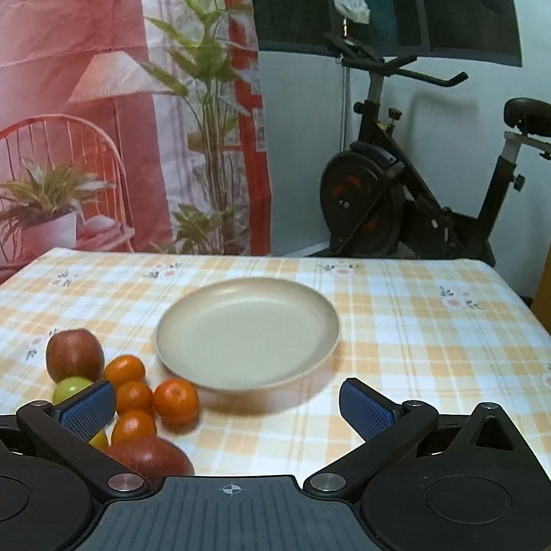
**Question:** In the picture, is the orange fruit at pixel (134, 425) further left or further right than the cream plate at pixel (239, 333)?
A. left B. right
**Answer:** A

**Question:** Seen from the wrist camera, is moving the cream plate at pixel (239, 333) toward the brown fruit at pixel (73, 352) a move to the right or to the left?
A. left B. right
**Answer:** A

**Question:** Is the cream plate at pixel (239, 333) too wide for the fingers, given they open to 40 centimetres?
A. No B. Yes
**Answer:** A

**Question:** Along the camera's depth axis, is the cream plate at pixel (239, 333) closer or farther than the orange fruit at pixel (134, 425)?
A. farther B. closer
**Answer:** A

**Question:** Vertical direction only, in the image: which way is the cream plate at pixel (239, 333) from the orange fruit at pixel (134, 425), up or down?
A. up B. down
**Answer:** A

